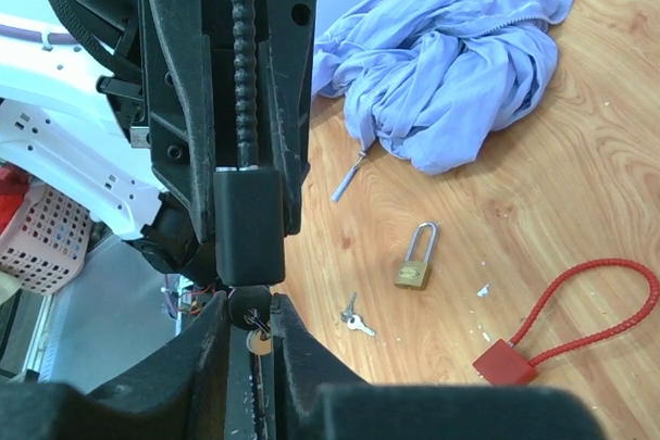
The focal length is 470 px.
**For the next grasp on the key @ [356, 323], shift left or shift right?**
right

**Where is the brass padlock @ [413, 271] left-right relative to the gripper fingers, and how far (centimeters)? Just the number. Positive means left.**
-14.1

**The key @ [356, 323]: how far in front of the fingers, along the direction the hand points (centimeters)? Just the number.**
16.3

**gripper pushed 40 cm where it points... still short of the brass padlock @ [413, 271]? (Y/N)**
N

